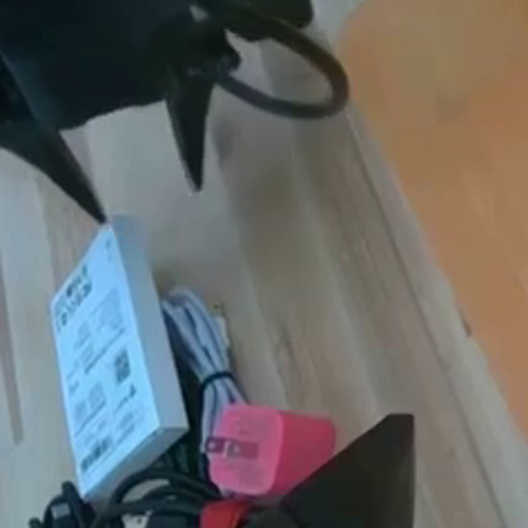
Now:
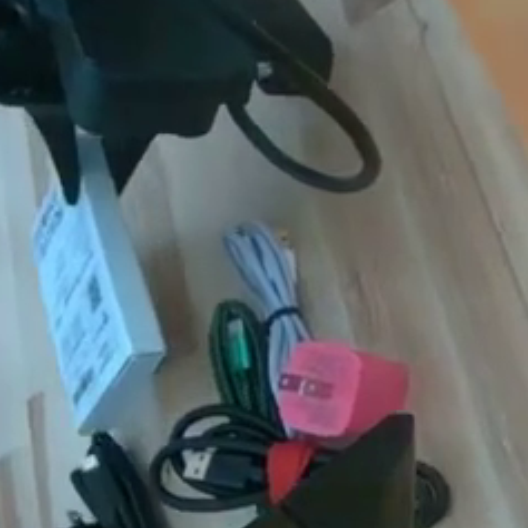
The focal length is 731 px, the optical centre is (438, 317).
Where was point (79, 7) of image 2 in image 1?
moved
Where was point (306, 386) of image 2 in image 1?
[230, 448]
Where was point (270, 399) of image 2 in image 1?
[204, 461]
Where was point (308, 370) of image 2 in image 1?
[235, 432]
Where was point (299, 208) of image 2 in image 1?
[232, 274]
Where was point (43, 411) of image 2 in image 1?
out of view
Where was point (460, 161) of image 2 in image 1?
[377, 226]
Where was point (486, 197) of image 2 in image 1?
[402, 259]
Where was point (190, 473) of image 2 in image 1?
out of view
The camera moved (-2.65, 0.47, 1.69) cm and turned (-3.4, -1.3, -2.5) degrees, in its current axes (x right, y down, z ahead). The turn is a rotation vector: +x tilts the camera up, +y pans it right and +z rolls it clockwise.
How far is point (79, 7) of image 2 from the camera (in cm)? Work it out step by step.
Same point in image 1: it moved, so can't triangulate
Estimated depth ≈ 22.8 cm
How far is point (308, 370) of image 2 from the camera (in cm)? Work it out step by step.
Same point in image 1: (235, 432)
Lens distortion: small
Corrected for the turn = (235, 432) rotated by (3.4, 1.3, 2.5) degrees = (250, 379)
Parallax in x = 250 - 308 = -58 px
Pixels from centre = 250 - 438 = -188 px
Depth = (focal length · move right - pixels from centre · move ahead) / parallax = (731 · (-2.65) - (-188) · 1.69) / (-58) = (-1937.15 - (-317.72)) / (-58) = -1619.43 / (-58) = 27.9 cm
